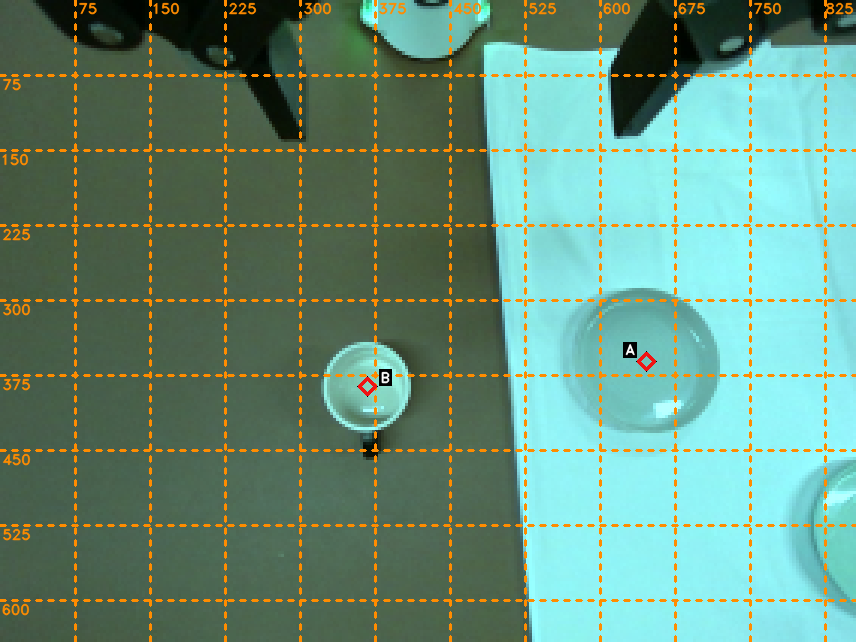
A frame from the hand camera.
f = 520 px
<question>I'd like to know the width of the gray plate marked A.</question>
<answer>18.4 cm</answer>
